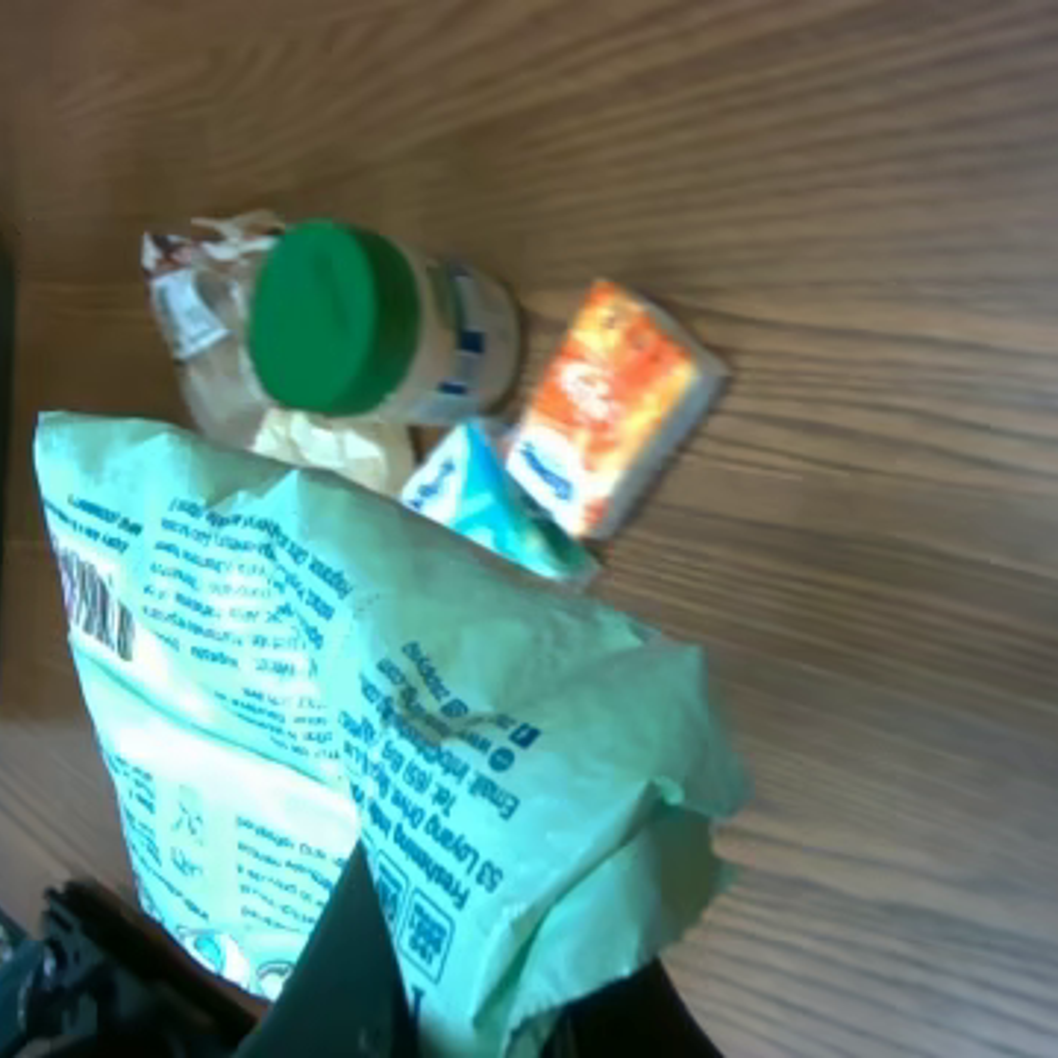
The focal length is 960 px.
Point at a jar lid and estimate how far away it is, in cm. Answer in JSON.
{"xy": [333, 336], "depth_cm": 31.8}
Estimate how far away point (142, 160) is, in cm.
53.5
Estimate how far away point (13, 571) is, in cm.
63.0
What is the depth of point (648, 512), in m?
0.343
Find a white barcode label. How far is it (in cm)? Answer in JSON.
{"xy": [198, 327], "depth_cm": 44.0}
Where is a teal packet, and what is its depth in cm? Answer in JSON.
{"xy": [354, 689], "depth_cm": 8.1}
